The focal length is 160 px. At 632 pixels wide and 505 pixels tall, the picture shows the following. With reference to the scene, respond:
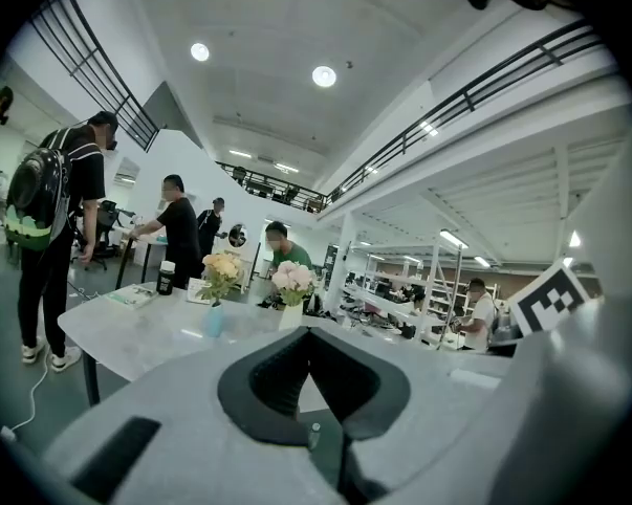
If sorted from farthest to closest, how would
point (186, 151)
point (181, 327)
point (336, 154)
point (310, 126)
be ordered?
point (336, 154)
point (310, 126)
point (186, 151)
point (181, 327)

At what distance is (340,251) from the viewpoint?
10.957 feet

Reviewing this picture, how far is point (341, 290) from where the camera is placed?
321.5 cm

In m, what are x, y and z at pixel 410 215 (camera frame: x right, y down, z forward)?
(2.209, -0.860, 3.367)

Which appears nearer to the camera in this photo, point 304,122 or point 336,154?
point 304,122

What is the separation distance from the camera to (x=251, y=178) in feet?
16.95

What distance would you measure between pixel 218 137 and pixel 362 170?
696.1cm

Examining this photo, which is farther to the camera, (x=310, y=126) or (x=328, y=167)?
(x=328, y=167)

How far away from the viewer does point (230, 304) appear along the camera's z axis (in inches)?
30.70

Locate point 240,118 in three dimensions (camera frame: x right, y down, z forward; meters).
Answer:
(-2.957, -5.343, 4.754)

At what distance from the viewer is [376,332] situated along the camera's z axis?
1.93m

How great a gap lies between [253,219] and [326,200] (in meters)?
3.26

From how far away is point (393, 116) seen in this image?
3045 mm

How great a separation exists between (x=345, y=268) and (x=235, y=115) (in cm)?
698.6

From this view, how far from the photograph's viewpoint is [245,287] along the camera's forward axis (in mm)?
3458

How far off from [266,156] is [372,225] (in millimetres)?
6579

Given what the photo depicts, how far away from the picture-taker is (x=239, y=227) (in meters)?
3.55

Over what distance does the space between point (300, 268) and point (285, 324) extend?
0.21 metres

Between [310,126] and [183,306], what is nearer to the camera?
[183,306]

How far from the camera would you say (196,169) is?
3.07 m

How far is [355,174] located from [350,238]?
205.8 centimetres

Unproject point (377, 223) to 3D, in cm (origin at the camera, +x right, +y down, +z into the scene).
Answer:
(168.2, -77.9, 412.7)

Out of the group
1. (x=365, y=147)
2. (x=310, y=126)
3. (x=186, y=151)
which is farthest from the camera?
(x=310, y=126)
